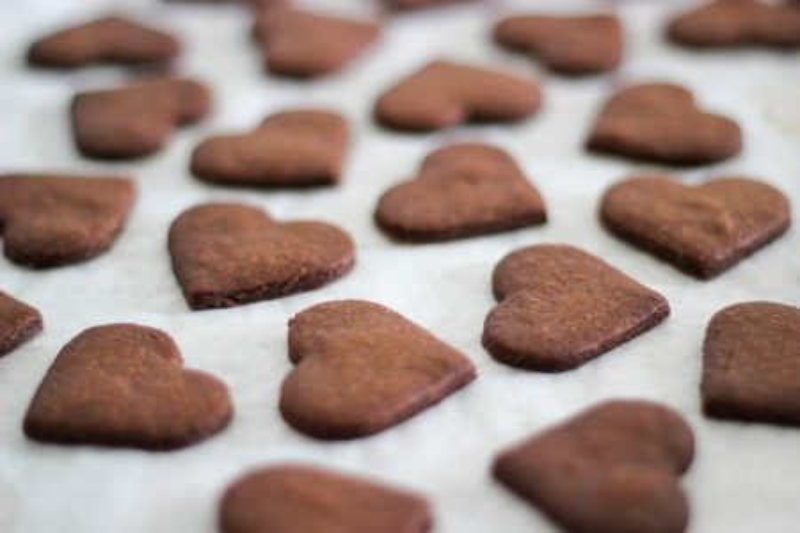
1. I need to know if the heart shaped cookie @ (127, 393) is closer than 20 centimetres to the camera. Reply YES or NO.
NO
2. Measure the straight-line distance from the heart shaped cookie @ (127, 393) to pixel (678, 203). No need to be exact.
18 centimetres
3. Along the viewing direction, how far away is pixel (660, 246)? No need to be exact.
49 centimetres
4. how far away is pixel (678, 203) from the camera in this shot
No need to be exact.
50 centimetres
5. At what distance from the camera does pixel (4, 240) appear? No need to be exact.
51 centimetres
